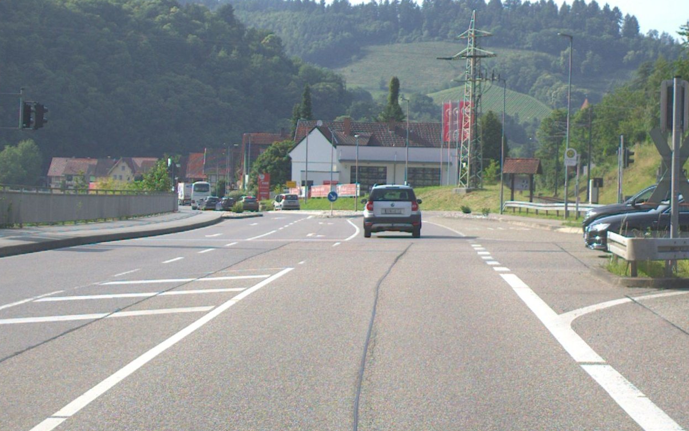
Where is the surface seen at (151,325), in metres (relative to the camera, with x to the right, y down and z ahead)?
(-1.96, 1.11, 19.34)

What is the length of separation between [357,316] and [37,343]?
4.65m

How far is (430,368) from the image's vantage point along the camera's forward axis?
598 inches

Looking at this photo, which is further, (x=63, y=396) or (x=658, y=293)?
(x=658, y=293)

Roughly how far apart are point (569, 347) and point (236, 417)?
5.89 m

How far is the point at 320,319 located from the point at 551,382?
6.33m

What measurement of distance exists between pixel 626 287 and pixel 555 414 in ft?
48.1

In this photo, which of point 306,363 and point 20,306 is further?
point 20,306

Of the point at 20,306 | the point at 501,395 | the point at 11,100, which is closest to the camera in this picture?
the point at 501,395

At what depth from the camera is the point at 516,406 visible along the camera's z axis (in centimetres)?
1256

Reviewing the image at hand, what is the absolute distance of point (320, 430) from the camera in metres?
11.4

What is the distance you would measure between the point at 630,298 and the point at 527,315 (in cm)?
332

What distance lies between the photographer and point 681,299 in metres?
24.1

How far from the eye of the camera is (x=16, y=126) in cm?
4928

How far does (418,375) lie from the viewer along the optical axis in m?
14.6

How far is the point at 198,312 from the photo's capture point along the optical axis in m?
21.2

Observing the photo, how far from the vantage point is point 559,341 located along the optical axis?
58.3 feet

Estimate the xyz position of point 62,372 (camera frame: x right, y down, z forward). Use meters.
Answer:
(-2.16, 1.19, 14.51)

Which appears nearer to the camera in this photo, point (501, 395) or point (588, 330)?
point (501, 395)

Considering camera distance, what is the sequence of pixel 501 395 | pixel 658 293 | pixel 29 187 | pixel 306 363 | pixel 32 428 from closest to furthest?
pixel 32 428 → pixel 501 395 → pixel 306 363 → pixel 658 293 → pixel 29 187

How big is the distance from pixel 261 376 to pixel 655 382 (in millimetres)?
2988

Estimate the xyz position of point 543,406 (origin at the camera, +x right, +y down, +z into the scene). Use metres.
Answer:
(1.33, 1.27, 12.65)

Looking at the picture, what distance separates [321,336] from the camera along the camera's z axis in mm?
18204
